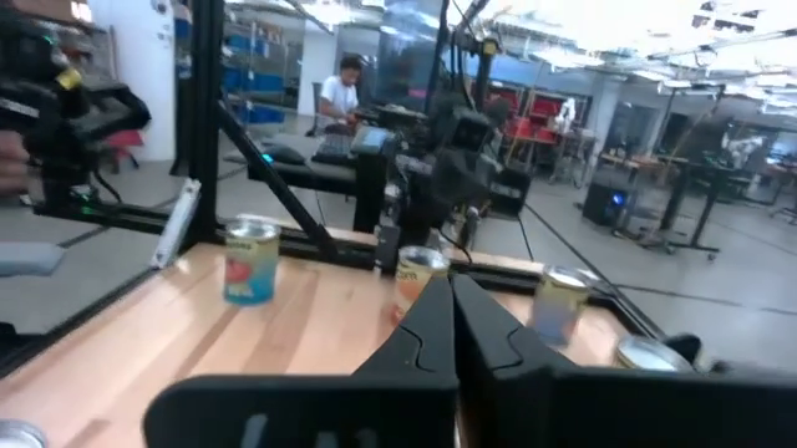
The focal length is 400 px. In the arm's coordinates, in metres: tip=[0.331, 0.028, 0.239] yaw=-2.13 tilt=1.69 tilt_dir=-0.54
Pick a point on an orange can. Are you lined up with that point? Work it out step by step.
Orange can: pixel (425, 263)
Going straight down, the gripper lands: below the picture
Error right in the picture ≈ 0.038 m
Error up in the picture ≈ 0.400 m
Picture right, in the arm's axes = (cos(yaw), sin(yaw)) = (cos(-2.13), sin(-2.13)) = (-0.531, -0.848)
Picture up, in the arm's axes = (-sin(yaw), cos(yaw)) = (0.848, -0.531)
Move = error right · picture right + error up · picture up = 0.038 · (-0.531, -0.848) + 0.400 · (0.848, -0.531) = (0.319, -0.245) m
Goal = tip + move = (0.331, 0.028) + (0.319, -0.245) = (0.650, -0.217) m
Distance to move = √(0.319² + (-0.245)²) = 0.402 m
Lined up (within 0.02 m)? 0.402 ≥ 0.02, so no
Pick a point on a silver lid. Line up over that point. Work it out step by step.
Silver lid: pixel (643, 354)
Going straight down, the gripper lands: below the picture
Error right in the picture ≈ 0.249 m
Error up in the picture ≈ 0.250 m
Picture right, in the arm's axes = (cos(yaw), sin(yaw)) = (cos(-2.13), sin(-2.13)) = (-0.531, -0.848)
Picture up, in the arm's axes = (-sin(yaw), cos(yaw)) = (0.848, -0.531)
Move = error right · picture right + error up · picture up = 0.249 · (-0.531, -0.848) + 0.250 · (0.848, -0.531) = (0.080, -0.344) m
Goal = tip + move = (0.331, 0.028) + (0.080, -0.344) = (0.411, -0.316) m
Distance to move = √(0.080² + (-0.344)²) = 0.353 m
Lined up already (within 0.02 m)? 0.353 ≥ 0.02, so no
